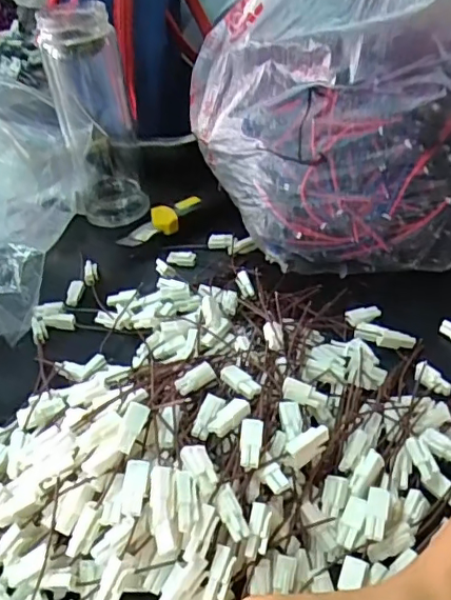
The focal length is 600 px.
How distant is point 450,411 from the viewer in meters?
0.346

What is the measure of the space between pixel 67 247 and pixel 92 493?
38.0cm

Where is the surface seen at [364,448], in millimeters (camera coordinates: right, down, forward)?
(74, 80, 318)

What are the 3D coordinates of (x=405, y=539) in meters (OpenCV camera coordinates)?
(0.088, 0.118, 0.289)

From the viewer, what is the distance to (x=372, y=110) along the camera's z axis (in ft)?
1.405

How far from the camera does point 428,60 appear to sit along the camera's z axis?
16.14 inches

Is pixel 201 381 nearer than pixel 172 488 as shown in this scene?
No

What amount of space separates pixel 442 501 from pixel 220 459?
0.384 ft

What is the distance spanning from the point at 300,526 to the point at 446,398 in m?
0.134

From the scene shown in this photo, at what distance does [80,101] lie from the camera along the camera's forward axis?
587 mm

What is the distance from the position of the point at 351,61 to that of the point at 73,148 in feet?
0.931

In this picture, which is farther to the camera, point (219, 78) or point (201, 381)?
point (219, 78)

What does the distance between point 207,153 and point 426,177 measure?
0.195m

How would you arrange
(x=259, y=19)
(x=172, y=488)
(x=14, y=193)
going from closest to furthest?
(x=172, y=488) → (x=259, y=19) → (x=14, y=193)

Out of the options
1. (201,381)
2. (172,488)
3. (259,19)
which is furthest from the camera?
(259,19)

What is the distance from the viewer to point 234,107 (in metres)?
0.485

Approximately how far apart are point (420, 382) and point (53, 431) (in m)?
0.225

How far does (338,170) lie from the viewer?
43.5 cm

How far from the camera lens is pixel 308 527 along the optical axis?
0.288m

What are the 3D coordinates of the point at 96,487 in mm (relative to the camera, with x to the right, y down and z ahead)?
(-63, 92, 288)

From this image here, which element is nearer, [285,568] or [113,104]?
[285,568]

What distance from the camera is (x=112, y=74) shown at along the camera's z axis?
0.547 meters

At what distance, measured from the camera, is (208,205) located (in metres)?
0.556
